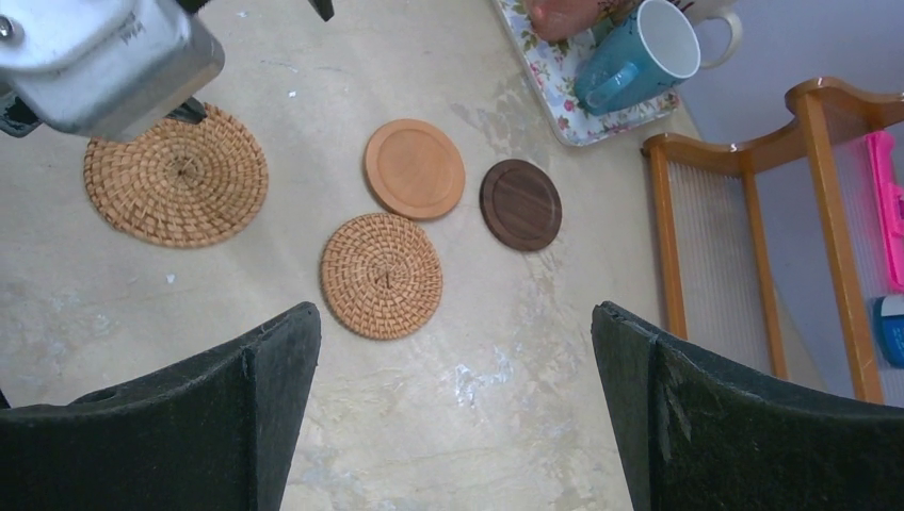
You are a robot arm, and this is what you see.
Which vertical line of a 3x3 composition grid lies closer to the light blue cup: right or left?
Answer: Right.
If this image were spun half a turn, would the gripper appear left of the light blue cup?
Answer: No.
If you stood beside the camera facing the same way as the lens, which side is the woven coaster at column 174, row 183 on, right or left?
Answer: Left.
